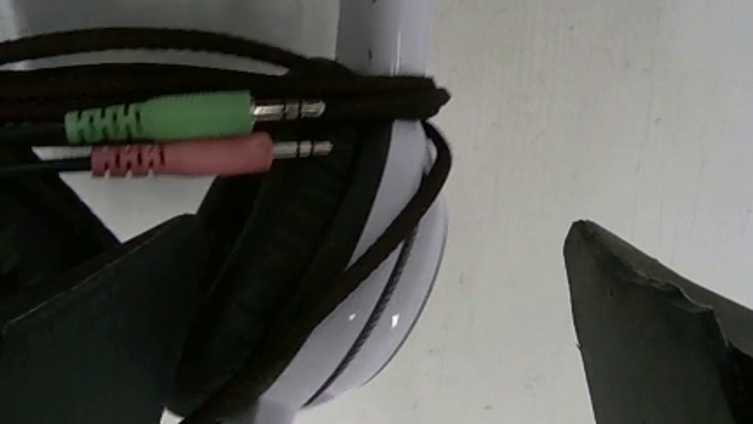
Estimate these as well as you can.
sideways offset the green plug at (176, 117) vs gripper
1.7 inches to the left

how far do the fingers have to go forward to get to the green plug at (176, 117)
0.6 inches

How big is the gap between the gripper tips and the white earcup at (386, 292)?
0.7 inches

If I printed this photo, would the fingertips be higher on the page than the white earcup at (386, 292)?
yes

